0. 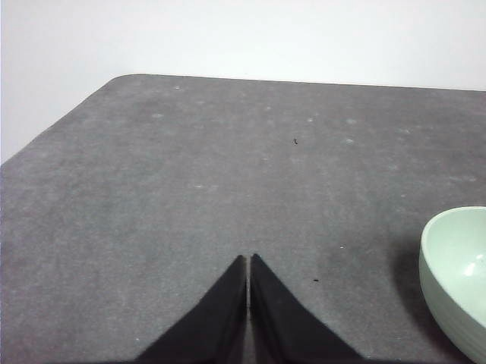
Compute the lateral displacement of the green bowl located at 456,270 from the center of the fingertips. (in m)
0.158 meters to the right.
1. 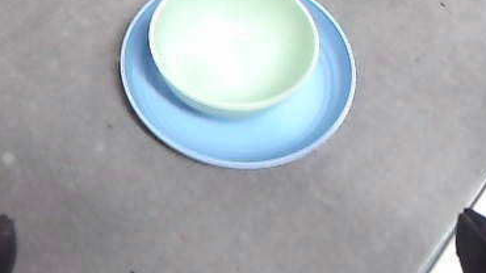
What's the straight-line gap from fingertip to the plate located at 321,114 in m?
0.384 meters.
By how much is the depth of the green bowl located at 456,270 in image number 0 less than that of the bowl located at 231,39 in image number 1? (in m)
0.271 meters.
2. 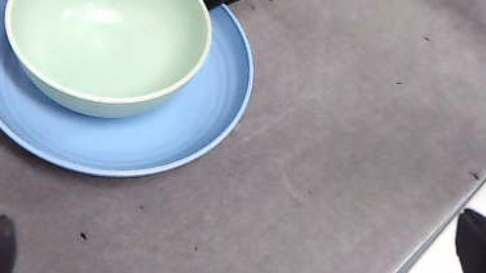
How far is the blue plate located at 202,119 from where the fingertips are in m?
0.334 meters.
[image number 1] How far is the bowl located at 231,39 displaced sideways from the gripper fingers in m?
0.007 meters to the left.
